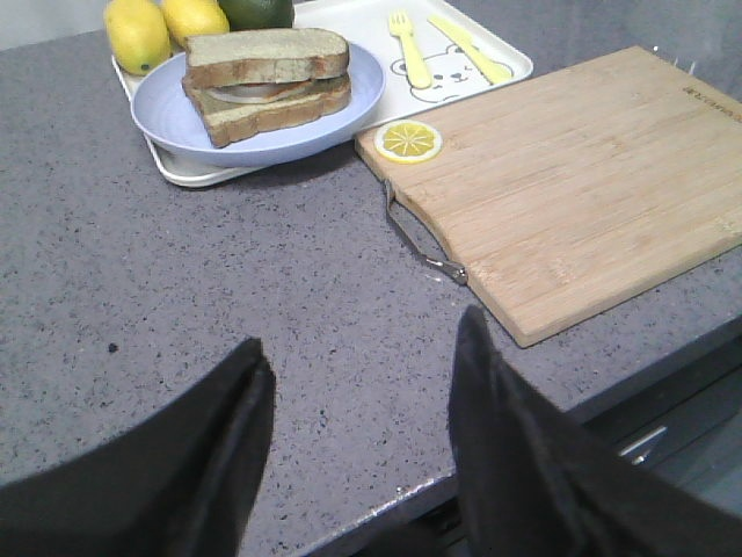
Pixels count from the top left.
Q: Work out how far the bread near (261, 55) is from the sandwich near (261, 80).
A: The real-world distance between the bread near (261, 55) and the sandwich near (261, 80) is approximately 0.022 meters.
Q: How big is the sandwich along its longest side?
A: Tip to tip, the sandwich measures about 0.149 meters.
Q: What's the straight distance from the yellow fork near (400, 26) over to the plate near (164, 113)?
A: The straight-line distance between the yellow fork near (400, 26) and the plate near (164, 113) is 0.290 meters.
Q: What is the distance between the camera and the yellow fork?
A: Along the camera's viewing axis, the yellow fork is 0.653 meters out.
